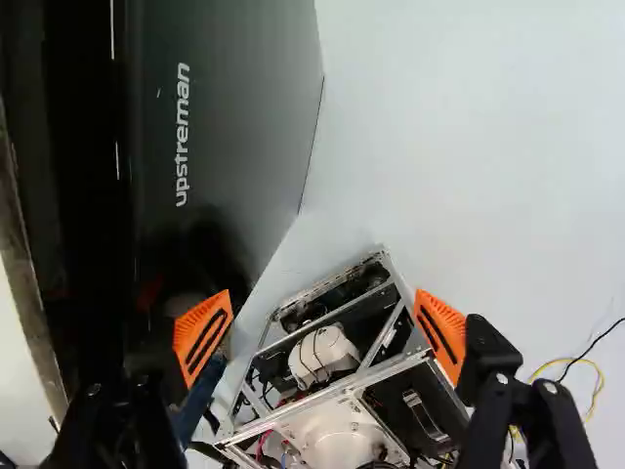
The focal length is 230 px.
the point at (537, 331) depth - 41.2 inches
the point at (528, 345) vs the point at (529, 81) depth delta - 14.3 inches
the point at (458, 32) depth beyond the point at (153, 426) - 23.1 inches
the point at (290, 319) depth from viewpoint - 37.5 inches
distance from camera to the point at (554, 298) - 38.7 inches
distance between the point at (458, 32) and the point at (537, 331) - 48.8 inches
